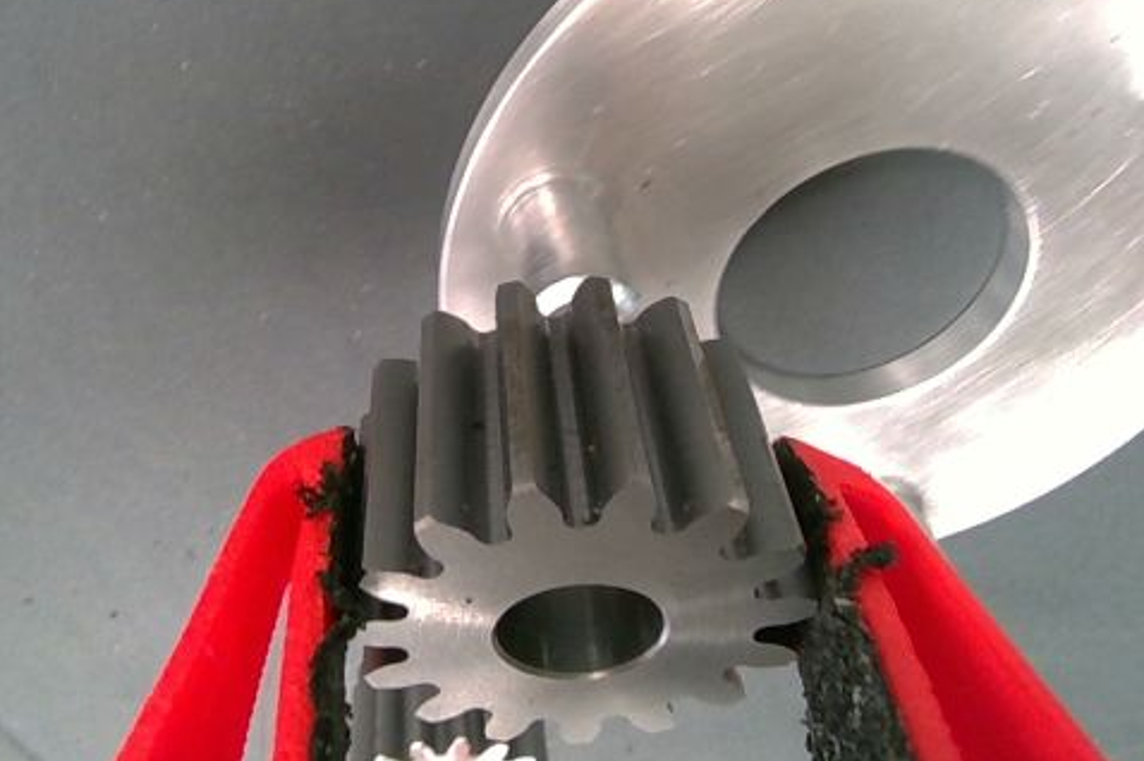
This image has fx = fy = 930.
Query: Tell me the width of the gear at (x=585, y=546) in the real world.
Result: ~1.4 in
